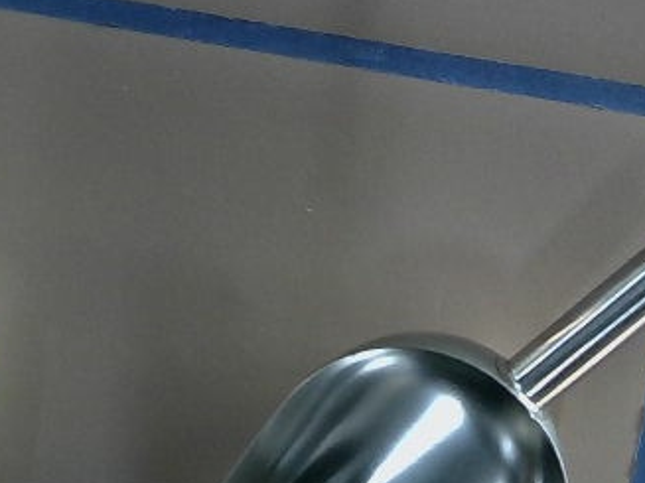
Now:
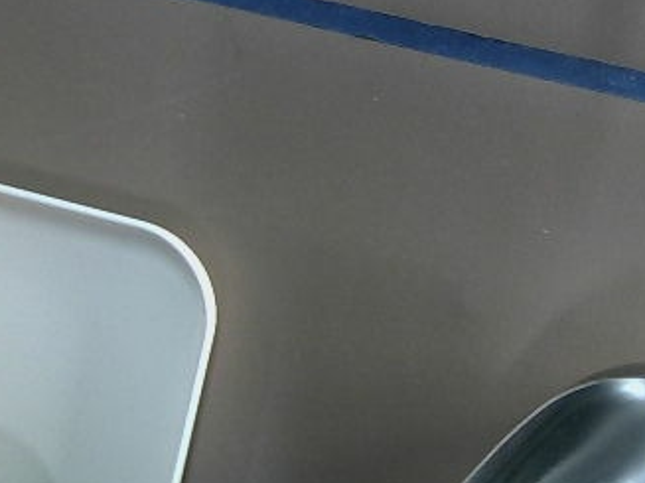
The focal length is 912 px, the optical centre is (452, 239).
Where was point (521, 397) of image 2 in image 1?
[302, 377]
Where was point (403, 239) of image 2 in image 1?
[167, 228]
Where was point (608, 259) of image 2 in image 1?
[374, 233]
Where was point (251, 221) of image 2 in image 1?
[8, 222]
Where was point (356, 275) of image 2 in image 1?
[122, 268]
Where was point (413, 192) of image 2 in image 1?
[172, 180]
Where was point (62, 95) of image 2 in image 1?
out of view
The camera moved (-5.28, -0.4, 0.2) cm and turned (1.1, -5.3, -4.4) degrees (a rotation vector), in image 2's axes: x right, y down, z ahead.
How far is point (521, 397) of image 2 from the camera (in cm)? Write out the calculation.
Match in image 1: (302, 377)
Lens distortion: small
Corrected for the turn = (302, 377) rotated by (-1.1, 5.3, 4.4) degrees = (377, 385)
Parallax in x = 377 - 521 = -144 px
Pixels from centre = 377 - 452 = -75 px
Depth = (focal length · move right - pixels from centre · move ahead) / parallax = (912 · (-5.28) - (-75) · 0.2) / (-144) = (-4815.36 - (-15)) / (-144) = -4800.36 / (-144) = 33.3 cm
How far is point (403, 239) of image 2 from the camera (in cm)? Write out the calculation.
Match in image 1: (167, 228)
Lens distortion: small
Corrected for the turn = (167, 228) rotated by (-1.1, 5.3, 4.4) degrees = (258, 227)
Parallax in x = 258 - 403 = -145 px
Pixels from centre = 258 - 452 = -194 px
Depth = (focal length · move right - pixels from centre · move ahead) / parallax = (912 · (-5.28) - (-194) · 0.2) / (-145) = (-4815.36 - (-38.8)) / (-145) = -4776.56 / (-145) = 32.9 cm
